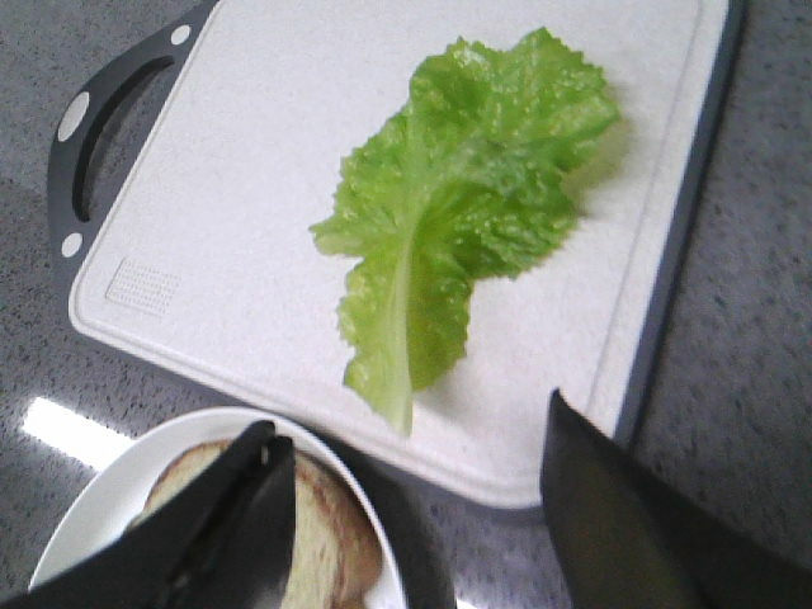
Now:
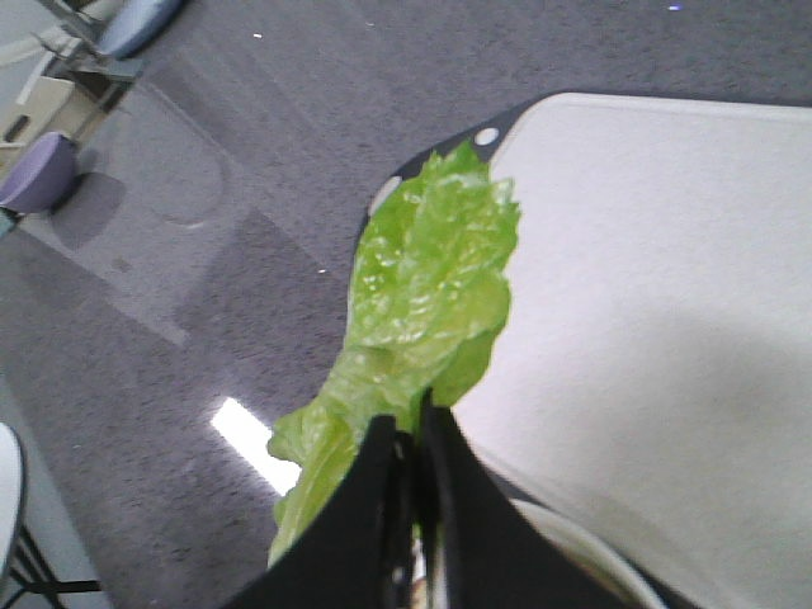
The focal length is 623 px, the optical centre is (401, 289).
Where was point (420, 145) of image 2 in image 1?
[115, 55]
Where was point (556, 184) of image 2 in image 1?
[251, 73]
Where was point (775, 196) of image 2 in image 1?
[438, 48]
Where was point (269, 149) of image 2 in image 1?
out of view
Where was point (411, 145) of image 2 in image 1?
[108, 58]
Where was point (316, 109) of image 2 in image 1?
[3, 38]
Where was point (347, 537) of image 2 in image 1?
on the gripper
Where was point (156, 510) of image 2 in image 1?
out of view
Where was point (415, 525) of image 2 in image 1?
on the gripper
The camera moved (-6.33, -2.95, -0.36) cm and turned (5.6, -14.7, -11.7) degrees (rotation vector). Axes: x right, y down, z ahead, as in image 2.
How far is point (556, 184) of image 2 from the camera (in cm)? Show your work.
In image 1: (251, 73)
Lens distortion: small
Without the rotation = (251, 73) rotated by (-5.6, 14.7, 11.7) degrees = (453, 134)
Disparity in x = 453 - 556 = -103 px
Pixels from centre = 453 - 401 = 52 px
Depth = (focal length * move right - pixels from centre * move ahead) / disparity = (623 * (-6.33) - 52 * (-0.36)) / (-103) = (-3943.59 - (-18.72)) / (-103) = -3924.87 / (-103) = 38.1 cm
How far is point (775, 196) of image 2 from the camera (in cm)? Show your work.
In image 1: (438, 48)
Lens distortion: small
Without the rotation = (438, 48) rotated by (-5.6, 14.7, 11.7) degrees = (644, 133)
Disparity in x = 644 - 775 = -131 px
Pixels from centre = 644 - 401 = 243 px
Depth = (focal length * move right - pixels from centre * move ahead) / disparity = (623 * (-6.33) - 243 * (-0.36)) / (-131) = (-3943.59 - (-87.48)) / (-131) = -3856.11 / (-131) = 29.4 cm
